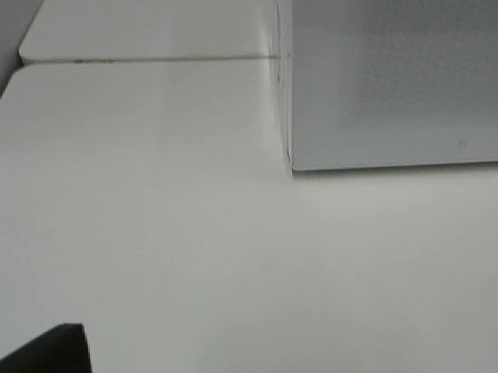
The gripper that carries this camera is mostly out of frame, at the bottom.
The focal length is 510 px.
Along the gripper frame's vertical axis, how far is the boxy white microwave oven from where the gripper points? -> Go 30 mm up.
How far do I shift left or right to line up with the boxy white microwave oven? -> 87 mm right, more or less.
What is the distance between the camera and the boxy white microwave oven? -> 451 mm or so.
